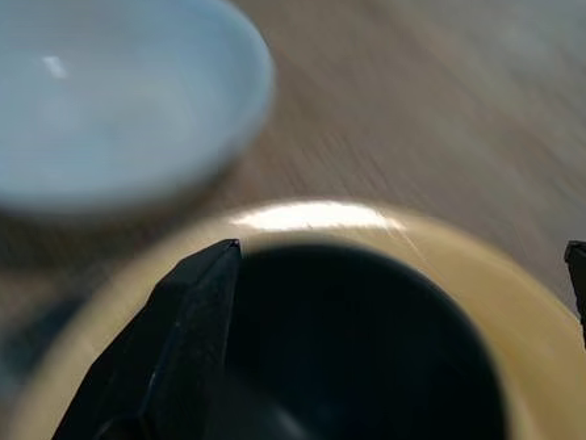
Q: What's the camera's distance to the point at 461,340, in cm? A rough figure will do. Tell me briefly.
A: Around 16 cm.
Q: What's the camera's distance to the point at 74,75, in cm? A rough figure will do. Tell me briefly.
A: Around 25 cm.
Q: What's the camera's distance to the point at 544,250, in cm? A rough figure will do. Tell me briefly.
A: Around 24 cm.
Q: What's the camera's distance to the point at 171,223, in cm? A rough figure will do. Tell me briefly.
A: Around 22 cm.
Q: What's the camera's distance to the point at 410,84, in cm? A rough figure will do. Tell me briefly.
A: Around 30 cm.
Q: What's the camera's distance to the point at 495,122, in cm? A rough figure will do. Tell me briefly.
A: Around 29 cm.
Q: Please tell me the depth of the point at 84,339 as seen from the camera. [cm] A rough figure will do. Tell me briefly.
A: 16 cm.
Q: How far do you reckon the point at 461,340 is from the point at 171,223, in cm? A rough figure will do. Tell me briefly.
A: Close to 12 cm.
